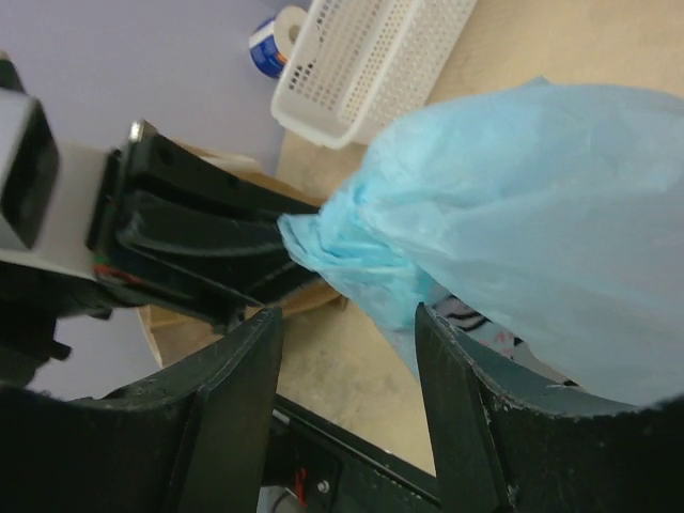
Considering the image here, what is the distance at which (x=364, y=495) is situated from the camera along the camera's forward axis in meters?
0.466

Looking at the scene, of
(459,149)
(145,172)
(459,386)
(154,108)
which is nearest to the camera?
(459,386)

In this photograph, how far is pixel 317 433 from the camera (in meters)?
0.552

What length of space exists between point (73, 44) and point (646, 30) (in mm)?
762

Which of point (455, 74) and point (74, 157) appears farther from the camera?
point (455, 74)

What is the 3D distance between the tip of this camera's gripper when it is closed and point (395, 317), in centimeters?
3.5

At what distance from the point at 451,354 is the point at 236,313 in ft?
0.529

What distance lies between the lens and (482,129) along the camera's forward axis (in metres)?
0.147

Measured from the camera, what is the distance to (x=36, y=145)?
0.470 ft

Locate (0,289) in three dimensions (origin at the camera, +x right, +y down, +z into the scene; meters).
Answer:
(-0.190, 0.014, 0.225)

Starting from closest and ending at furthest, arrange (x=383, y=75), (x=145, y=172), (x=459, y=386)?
(x=459, y=386) → (x=145, y=172) → (x=383, y=75)

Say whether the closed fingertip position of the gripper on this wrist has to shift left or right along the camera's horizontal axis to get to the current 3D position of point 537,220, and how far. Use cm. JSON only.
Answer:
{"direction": "right", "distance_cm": 6.2}

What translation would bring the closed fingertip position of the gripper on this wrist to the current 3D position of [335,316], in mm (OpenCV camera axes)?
(-20, 57, 436)

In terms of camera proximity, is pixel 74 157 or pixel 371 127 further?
pixel 371 127

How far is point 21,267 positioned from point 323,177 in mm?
510

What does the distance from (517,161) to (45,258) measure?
175mm

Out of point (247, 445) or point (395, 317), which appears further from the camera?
point (395, 317)

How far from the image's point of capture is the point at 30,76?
621mm

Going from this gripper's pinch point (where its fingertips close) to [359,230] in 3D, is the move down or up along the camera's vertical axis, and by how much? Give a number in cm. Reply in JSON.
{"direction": "up", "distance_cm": 3.1}

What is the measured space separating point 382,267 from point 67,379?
702mm

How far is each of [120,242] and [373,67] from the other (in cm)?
57.0

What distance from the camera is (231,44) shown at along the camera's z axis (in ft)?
2.650

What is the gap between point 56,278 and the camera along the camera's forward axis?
0.216 m

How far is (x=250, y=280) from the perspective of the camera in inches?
8.75

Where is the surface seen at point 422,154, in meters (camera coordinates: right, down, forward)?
(0.026, -0.039, 0.150)

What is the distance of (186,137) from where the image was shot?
763mm

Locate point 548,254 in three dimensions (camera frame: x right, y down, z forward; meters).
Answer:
(0.064, -0.003, 0.135)
